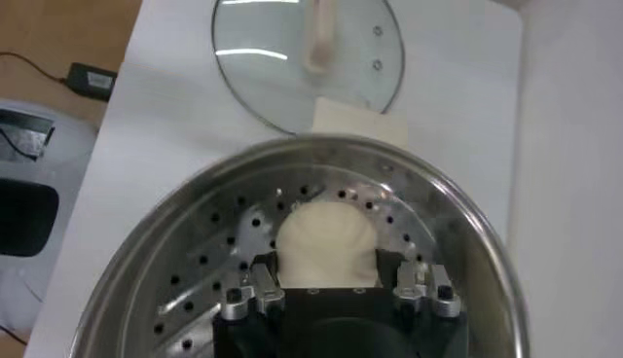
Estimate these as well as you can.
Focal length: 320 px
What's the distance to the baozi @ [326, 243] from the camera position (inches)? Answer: 9.2
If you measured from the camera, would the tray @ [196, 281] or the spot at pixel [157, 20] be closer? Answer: tray @ [196, 281]
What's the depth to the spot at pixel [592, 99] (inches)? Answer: 17.5
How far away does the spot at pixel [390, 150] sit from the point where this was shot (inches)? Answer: 9.2
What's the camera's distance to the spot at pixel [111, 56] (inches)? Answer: 44.1
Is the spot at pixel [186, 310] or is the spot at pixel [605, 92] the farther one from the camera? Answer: spot at pixel [605, 92]
